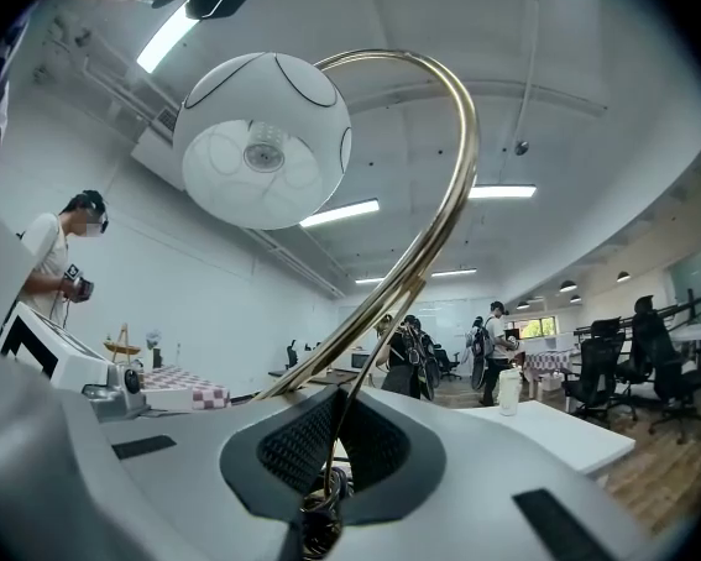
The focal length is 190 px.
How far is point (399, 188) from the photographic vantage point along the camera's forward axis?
9.926 ft

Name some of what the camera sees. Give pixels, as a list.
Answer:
- shade (263,140)

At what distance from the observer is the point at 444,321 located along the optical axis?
203.98 inches

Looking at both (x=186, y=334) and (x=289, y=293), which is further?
(x=289, y=293)

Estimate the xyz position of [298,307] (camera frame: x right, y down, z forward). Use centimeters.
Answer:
(-125.2, 64.0, 438.9)

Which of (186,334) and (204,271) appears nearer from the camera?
(186,334)

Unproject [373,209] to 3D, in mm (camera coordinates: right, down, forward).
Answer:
(306, -920, 2347)

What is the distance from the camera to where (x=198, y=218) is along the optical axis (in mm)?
2200

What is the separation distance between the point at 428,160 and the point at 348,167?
1.201m

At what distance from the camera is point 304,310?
4.614 metres

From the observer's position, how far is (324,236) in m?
4.474

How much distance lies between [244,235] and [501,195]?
3.951 m

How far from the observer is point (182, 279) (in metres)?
1.959

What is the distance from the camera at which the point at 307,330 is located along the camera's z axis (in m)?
4.608

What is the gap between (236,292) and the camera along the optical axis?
110.41 inches

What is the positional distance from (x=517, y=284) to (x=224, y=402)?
6021 millimetres

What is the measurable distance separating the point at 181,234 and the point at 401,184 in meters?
3.415

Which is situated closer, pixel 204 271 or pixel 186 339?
pixel 186 339
